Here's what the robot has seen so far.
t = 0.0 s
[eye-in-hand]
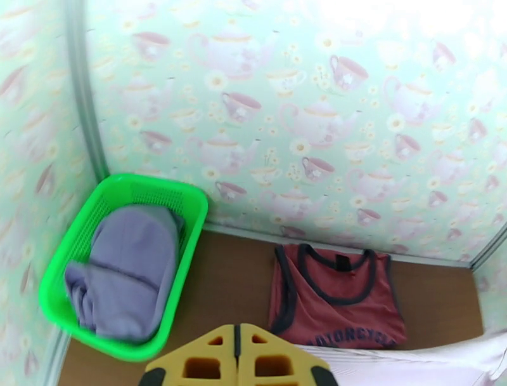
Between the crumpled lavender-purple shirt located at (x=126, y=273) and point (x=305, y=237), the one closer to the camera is the crumpled lavender-purple shirt located at (x=126, y=273).
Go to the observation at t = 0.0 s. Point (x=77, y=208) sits 50.2 centimeters from the camera.
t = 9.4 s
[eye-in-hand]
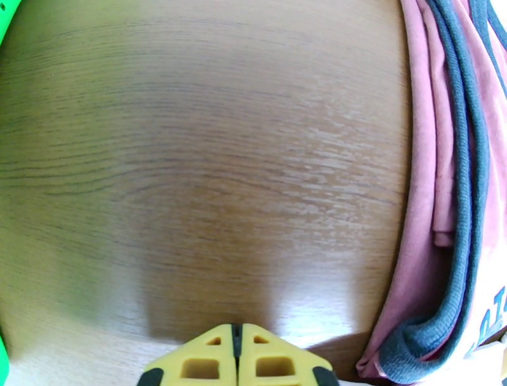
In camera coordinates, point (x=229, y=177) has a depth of 8.5 centimeters.
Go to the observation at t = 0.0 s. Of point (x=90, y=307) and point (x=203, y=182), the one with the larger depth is point (x=203, y=182).
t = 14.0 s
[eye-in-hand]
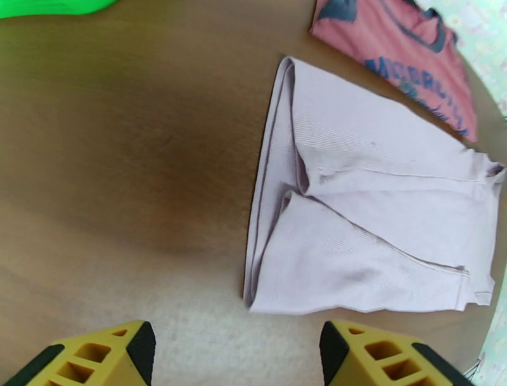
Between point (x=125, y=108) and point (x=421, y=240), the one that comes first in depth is point (x=125, y=108).
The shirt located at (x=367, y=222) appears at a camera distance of 22.6 centimeters.
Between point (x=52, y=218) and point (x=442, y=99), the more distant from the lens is point (x=442, y=99).
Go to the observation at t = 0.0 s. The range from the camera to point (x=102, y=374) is 35.5 centimeters.
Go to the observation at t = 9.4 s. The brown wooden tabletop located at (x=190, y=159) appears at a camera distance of 8.4 centimeters.
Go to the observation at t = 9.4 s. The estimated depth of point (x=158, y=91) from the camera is 8.0 centimeters.
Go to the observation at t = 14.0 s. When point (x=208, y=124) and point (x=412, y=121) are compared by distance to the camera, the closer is point (x=208, y=124).
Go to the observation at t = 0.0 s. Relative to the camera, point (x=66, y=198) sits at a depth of 45.5 centimeters.
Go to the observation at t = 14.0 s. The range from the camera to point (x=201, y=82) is 19.2 centimeters.
